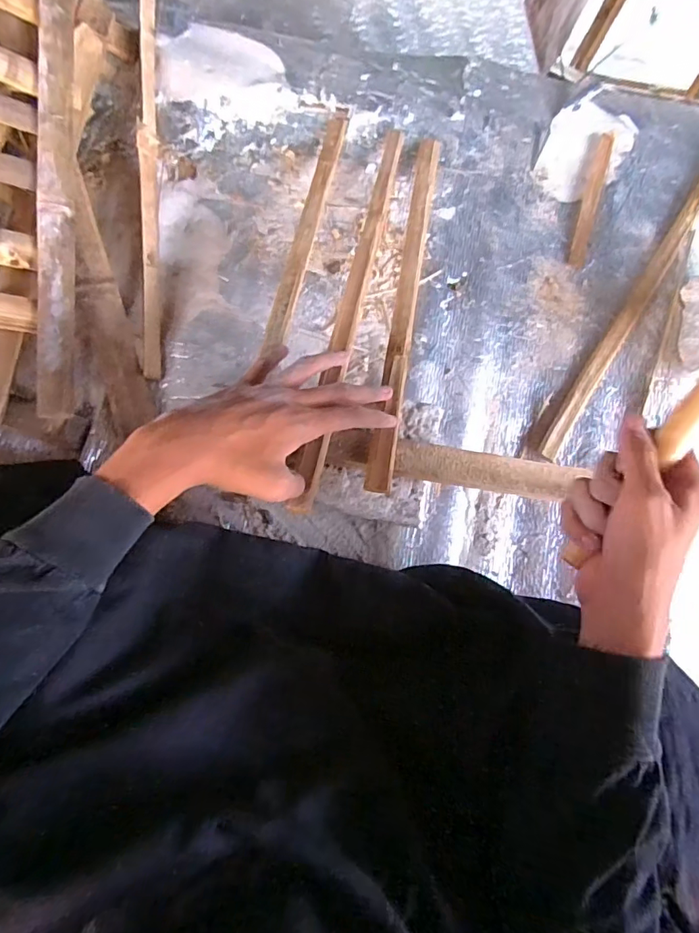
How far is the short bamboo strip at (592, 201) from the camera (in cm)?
64.0
